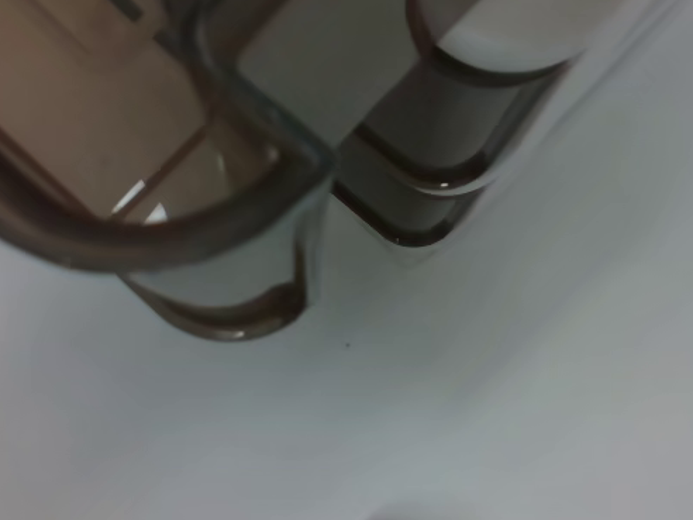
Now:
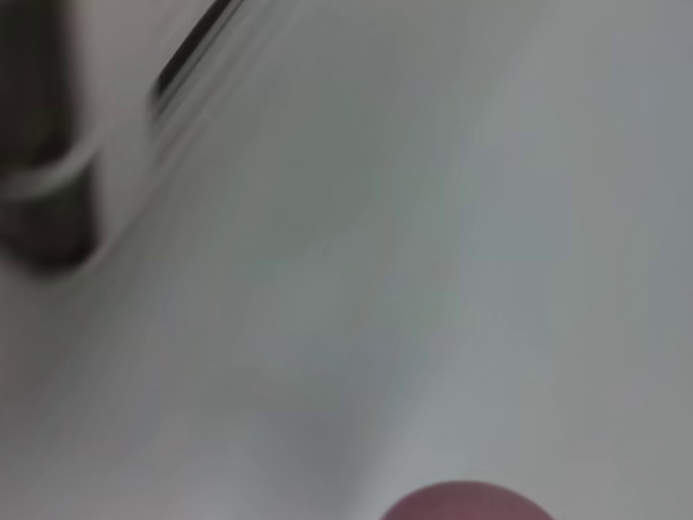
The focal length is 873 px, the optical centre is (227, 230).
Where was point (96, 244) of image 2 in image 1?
[460, 222]
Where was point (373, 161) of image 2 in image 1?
out of view
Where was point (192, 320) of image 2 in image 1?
[540, 311]
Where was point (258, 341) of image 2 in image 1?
[609, 346]
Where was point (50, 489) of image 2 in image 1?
[372, 446]
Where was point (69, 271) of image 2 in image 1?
[426, 243]
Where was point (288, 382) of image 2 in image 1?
[633, 394]
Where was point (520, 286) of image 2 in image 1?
out of view
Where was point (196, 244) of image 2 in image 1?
[559, 232]
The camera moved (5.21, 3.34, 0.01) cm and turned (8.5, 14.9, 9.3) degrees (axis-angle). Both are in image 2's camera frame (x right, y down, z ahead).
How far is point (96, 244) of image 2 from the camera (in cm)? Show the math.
Match in image 1: (460, 222)
Lens distortion: small
Without the rotation = (460, 222) rotated by (-8.5, -14.9, -9.3) degrees = (235, 332)
Parallax in x = 235 - 96 = 139 px
Pixels from centre = 235 - 227 = 8 px
Depth = (focal length * move right - pixels from centre * move ahead) / parallax = (873 * 5.21 - 8 * 0.01) / 139 = (4548.33 - 0.08) / 139 = 4548.25 / 139 = 32.7 cm
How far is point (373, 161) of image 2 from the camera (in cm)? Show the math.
Match in image 1: out of view, so can't triangulate
Depth by eye ≈ 37.5 cm
